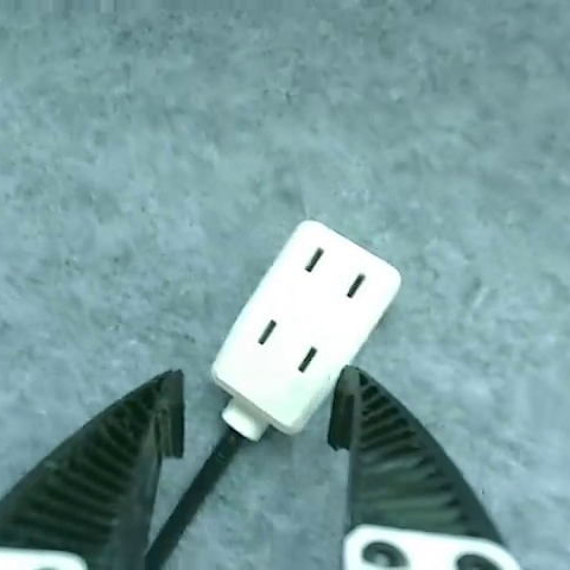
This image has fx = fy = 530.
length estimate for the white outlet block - 5.6cm
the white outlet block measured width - 2.8cm
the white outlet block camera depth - 13.1cm
